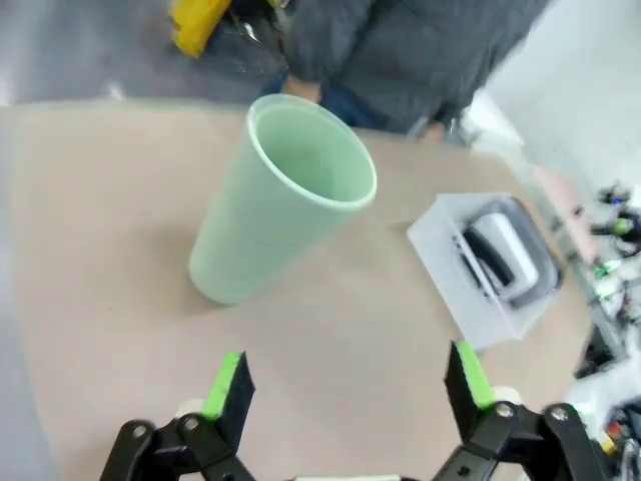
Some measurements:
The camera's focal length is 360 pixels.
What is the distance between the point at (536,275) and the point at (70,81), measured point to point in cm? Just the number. 195.4
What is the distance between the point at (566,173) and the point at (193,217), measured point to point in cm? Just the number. 344.5
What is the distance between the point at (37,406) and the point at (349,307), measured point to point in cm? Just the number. 29.8
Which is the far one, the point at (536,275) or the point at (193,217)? point at (536,275)
